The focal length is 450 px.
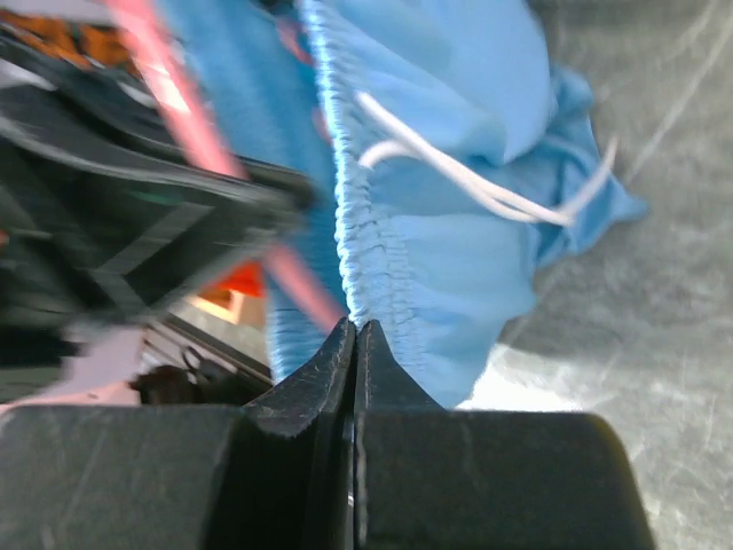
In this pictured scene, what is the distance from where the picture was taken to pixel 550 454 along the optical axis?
0.03m

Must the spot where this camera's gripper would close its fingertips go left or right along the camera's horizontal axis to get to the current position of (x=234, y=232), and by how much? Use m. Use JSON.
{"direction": "left", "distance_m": 0.044}

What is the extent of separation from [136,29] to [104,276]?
8.9 centimetres

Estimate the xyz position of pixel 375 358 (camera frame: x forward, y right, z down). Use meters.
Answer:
(0.104, 0.000, 0.020)

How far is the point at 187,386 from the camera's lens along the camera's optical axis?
0.54 metres

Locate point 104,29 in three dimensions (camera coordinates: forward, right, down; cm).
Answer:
(65.6, -40.0, -35.9)

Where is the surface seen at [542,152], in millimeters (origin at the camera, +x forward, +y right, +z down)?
(366, 136, -98)

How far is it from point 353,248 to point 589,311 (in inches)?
11.02

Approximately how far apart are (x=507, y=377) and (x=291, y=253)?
0.960 feet

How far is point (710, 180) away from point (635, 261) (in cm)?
7.6

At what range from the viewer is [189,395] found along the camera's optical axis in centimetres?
53.6

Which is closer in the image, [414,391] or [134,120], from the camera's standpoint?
[414,391]

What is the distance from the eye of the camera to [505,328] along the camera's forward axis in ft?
1.34

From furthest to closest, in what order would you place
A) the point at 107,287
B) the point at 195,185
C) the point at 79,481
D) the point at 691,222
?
the point at 691,222 → the point at 107,287 → the point at 195,185 → the point at 79,481

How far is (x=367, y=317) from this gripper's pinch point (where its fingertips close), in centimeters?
0.6

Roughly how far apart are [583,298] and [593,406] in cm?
8.6

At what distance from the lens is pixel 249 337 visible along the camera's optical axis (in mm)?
635

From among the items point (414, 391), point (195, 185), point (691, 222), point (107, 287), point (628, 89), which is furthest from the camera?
point (628, 89)

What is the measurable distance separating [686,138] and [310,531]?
0.39 meters

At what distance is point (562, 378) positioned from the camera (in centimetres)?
37.2

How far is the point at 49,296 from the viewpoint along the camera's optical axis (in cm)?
16.9

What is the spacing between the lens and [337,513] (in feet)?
0.24

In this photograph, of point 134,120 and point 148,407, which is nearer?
point 148,407

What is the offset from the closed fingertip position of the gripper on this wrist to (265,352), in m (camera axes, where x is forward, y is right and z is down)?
(0.460, -0.144, 0.089)

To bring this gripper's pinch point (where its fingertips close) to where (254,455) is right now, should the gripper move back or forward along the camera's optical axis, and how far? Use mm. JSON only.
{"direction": "back", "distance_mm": 110}

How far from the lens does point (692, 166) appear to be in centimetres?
33.4

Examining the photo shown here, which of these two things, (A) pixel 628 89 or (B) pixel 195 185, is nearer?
(B) pixel 195 185
